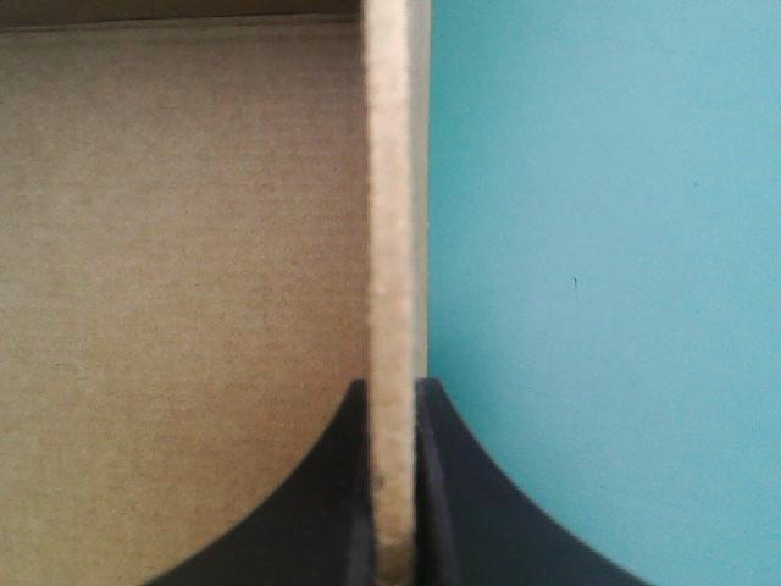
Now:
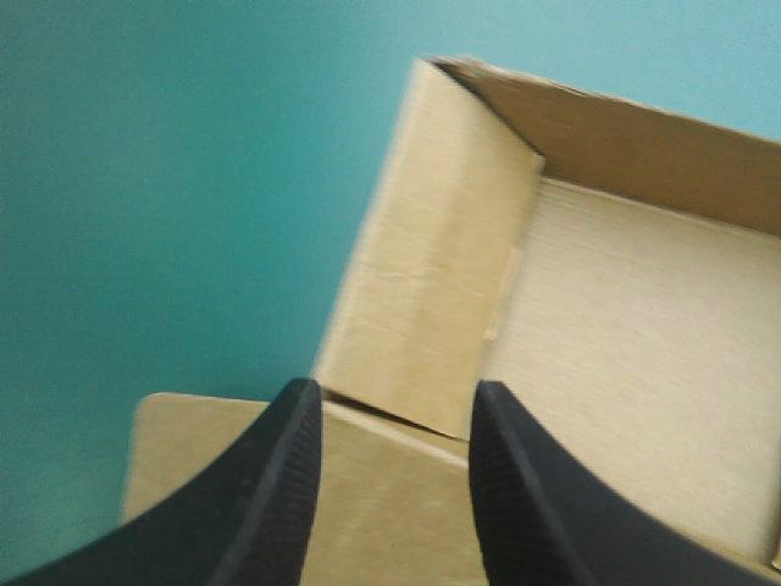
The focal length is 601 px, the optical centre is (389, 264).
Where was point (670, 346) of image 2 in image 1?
out of view
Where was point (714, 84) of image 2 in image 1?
out of view
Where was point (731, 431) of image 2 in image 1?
out of view
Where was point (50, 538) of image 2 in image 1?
out of view
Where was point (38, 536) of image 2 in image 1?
out of view
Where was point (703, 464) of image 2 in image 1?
out of view
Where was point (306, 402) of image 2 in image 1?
on the gripper
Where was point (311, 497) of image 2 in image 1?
on the gripper
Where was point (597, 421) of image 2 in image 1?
out of view
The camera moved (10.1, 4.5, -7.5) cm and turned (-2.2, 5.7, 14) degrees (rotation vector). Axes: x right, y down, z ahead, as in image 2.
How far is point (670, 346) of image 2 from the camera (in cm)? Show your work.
Same point in image 1: out of view, so can't triangulate
Depth: about 34.5 cm
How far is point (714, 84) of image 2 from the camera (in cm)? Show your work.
Same point in image 1: out of view, so can't triangulate
Depth: about 38.3 cm
